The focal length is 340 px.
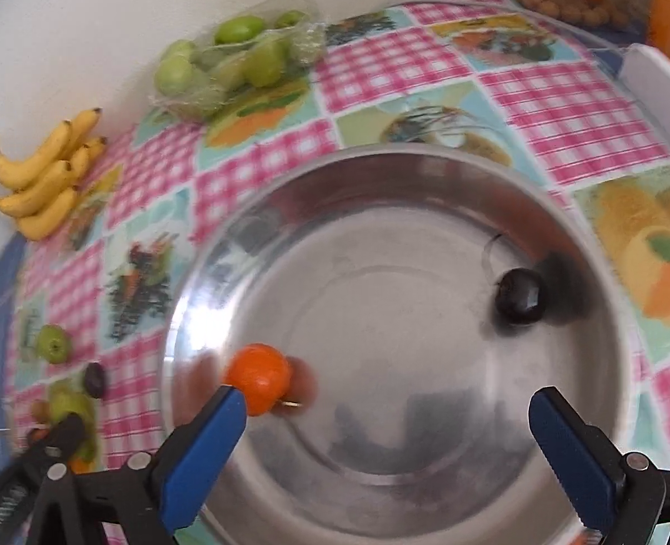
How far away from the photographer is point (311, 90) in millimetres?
276

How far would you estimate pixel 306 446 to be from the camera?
16.1 cm

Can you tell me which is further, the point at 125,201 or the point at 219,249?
the point at 125,201

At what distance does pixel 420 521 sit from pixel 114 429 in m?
0.227

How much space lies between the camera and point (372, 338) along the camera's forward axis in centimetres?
17.4

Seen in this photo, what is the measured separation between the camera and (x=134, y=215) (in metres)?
0.287

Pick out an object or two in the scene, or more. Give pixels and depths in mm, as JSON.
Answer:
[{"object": "dark stemmed fruit", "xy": [519, 296], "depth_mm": 139}, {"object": "steel bowl", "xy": [618, 341], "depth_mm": 105}, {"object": "orange tangerine", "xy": [259, 378], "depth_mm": 151}]

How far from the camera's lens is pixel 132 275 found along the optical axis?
256 millimetres

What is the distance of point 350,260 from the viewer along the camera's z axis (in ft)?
0.639

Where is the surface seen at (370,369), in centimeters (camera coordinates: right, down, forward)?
(1.8, 4.9, 16.8)

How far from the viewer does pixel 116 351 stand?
0.760ft

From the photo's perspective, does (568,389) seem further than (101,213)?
No

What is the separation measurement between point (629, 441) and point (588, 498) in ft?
0.346

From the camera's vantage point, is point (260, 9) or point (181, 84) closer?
point (181, 84)

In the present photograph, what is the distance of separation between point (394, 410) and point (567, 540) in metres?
0.104

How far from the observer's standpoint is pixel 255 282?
0.669ft

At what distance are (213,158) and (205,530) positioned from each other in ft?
0.926

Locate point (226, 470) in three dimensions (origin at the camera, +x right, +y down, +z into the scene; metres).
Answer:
(-0.062, 0.105, 0.156)
